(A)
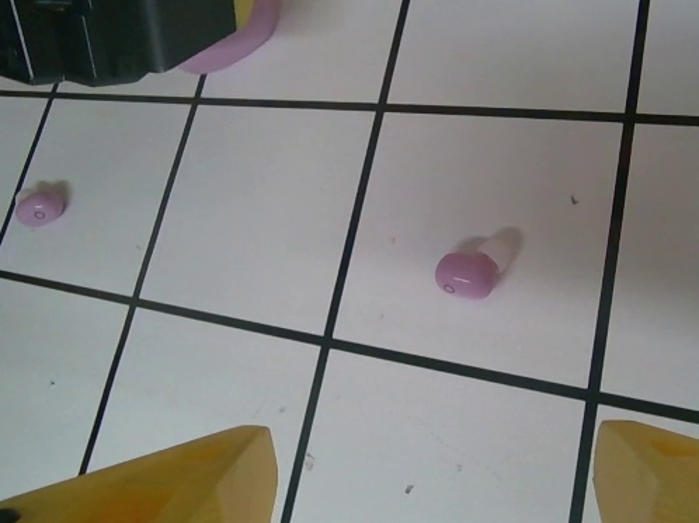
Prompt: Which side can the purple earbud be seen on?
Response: right

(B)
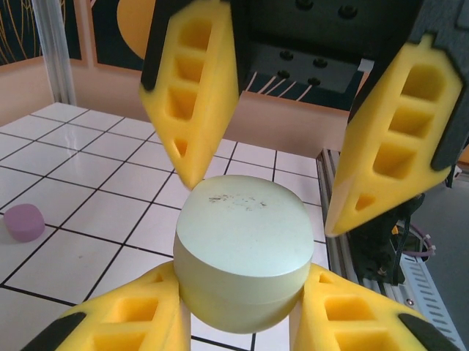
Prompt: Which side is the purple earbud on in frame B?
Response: left

